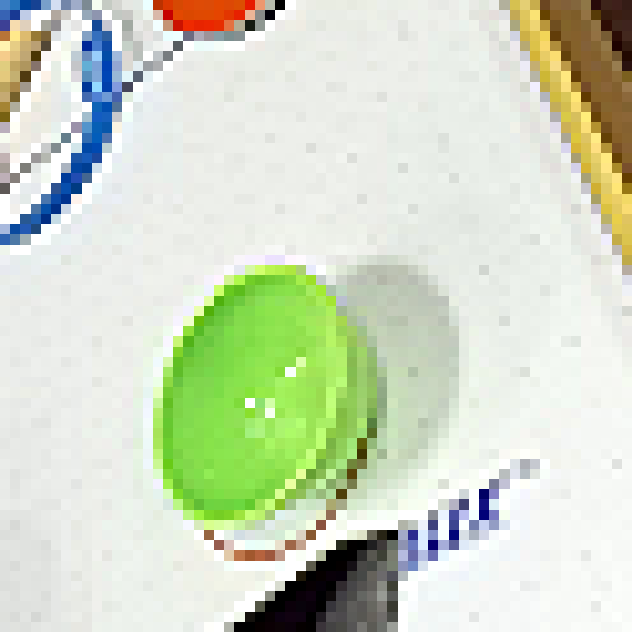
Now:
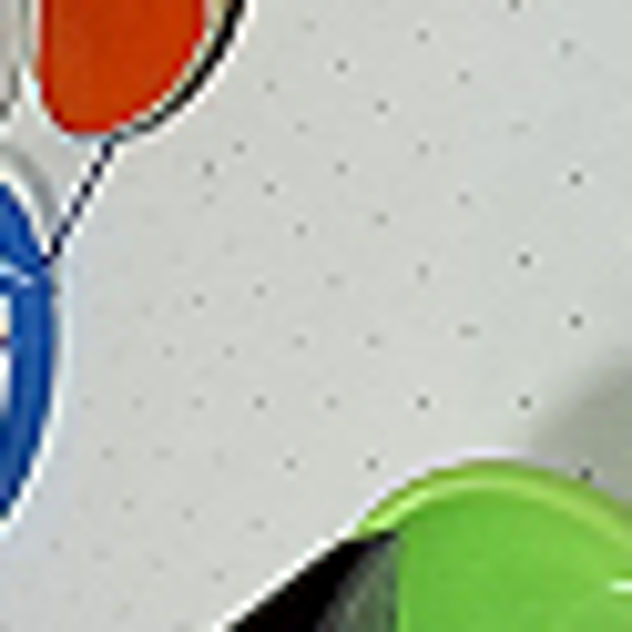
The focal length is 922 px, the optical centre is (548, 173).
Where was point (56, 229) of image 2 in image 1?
[131, 73]
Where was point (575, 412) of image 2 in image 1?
[354, 275]
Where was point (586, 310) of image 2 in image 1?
[376, 231]
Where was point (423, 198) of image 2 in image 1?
[334, 146]
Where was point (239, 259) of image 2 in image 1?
[231, 139]
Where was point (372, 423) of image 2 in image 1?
[263, 249]
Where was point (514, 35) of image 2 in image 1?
[408, 84]
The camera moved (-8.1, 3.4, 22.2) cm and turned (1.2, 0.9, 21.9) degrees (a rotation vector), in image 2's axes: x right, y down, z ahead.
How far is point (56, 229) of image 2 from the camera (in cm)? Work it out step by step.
Match in image 1: (131, 73)
Lens distortion: small
Corrected for the turn = (131, 73) rotated by (-1.2, -0.9, -21.9) degrees = (110, 258)
Disparity in x = 110 - 56 = 54 px
Pixels from centre = 110 - 548 = -438 px
Depth = (focal length * move right - pixels from centre * move ahead) / disparity = (922 * (-8.1) - (-438) * 22.2) / 54 = (-7468.2 - (-9723.6)) / 54 = 2255.4 / 54 = 41.8 cm
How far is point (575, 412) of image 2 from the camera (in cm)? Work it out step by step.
Match in image 1: (354, 275)
Lens distortion: small
Corrected for the turn = (354, 275) rotated by (-1.2, -0.9, -21.9) degrees = (395, 363)
Disparity in x = 395 - 575 = -180 px
Pixels from centre = 395 - 548 = -153 px
Depth = (focal length * move right - pixels from centre * move ahead) / disparity = (922 * (-8.1) - (-153) * 22.2) / (-180) = (-7468.2 - (-3396.6)) / (-180) = -4071.6 / (-180) = 22.6 cm
